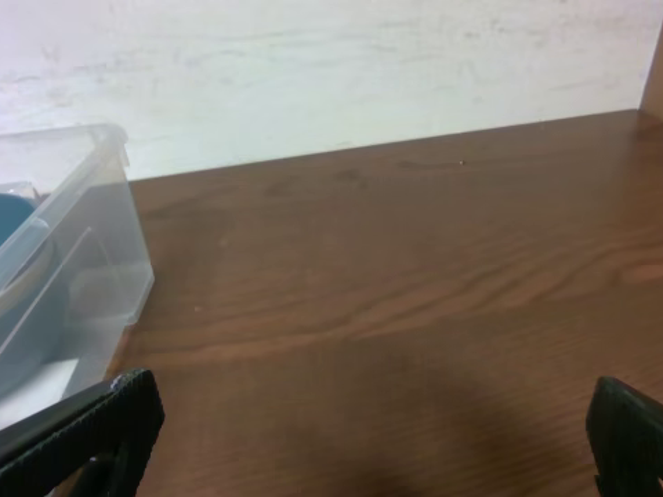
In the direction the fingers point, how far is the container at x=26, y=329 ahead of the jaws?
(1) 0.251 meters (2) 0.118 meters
(2) 0.118 meters
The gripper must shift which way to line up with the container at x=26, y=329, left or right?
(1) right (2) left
(2) left
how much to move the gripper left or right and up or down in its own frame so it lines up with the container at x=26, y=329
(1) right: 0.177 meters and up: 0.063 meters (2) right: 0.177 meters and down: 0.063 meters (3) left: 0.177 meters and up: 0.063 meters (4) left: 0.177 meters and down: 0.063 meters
(4) left: 0.177 meters and down: 0.063 meters
